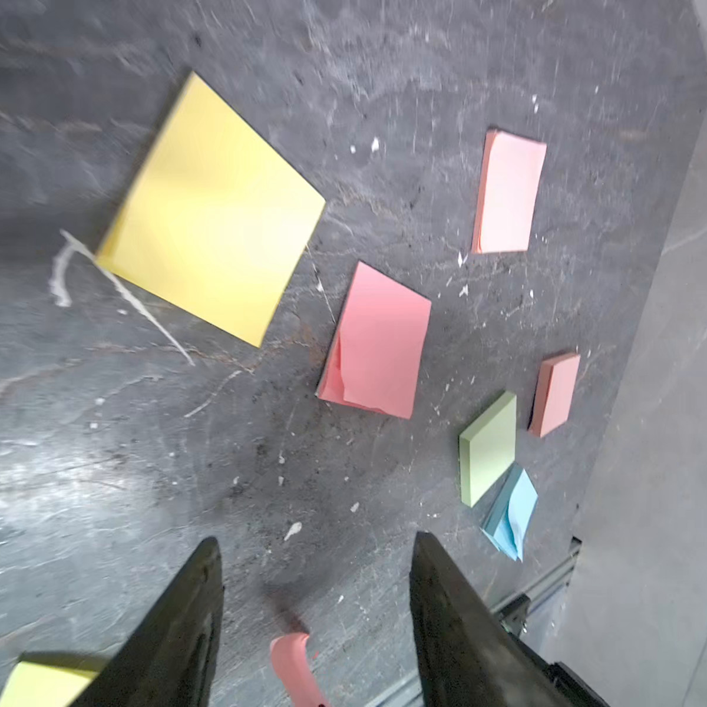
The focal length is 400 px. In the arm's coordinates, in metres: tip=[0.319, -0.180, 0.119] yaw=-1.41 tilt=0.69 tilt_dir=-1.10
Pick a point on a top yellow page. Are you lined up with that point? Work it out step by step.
Top yellow page: pixel (218, 217)
Going straight down, the gripper lands at: (168, 406)
Error right in the picture ≈ 0.025 m
Error up in the picture ≈ 0.076 m
Picture right, in the arm's axes = (cos(yaw), sin(yaw)) = (cos(-1.41), sin(-1.41)) = (0.160, -0.987)
Picture up, in the arm's axes = (-sin(yaw), cos(yaw)) = (0.987, 0.160)
Move = error right × picture right + error up × picture up = 0.025 × (0.160, -0.987) + 0.076 × (0.987, 0.160) = (0.079, -0.013) m
New position = tip + move = (0.319, -0.180) + (0.079, -0.013) = (0.398, -0.193) m
Length of the move = √(0.079² + (-0.013)²) = 0.080 m
Lined up (within 0.02 m)? 0.080 ≥ 0.02, so no
